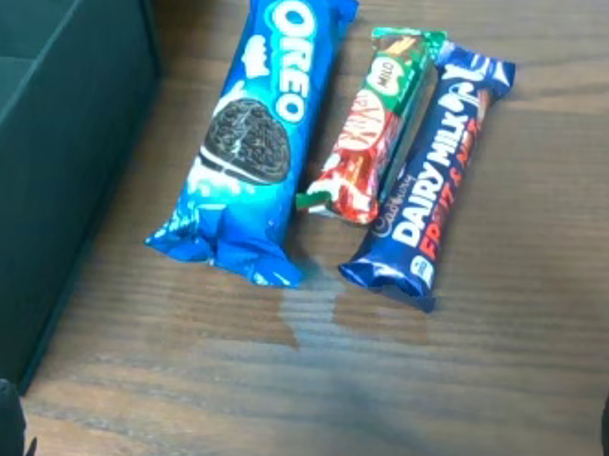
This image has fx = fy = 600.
(1) Depth to the surface at <67, 192>, please.
Solution: 233 millimeters
(2) What is the true 3D distance from the surface at <297, 50> to the surface at <571, 254>?
Solution: 151 millimeters
(3) Is the surface at <392, 250> more in the foreground than the surface at <297, 50>?
Solution: Yep
(4) Give me the depth of the surface at <173, 10>.
Solution: 354 millimeters
(5) So is the surface at <324, 289> further from the camera than 300 millimeters, would you say?
Solution: Nope
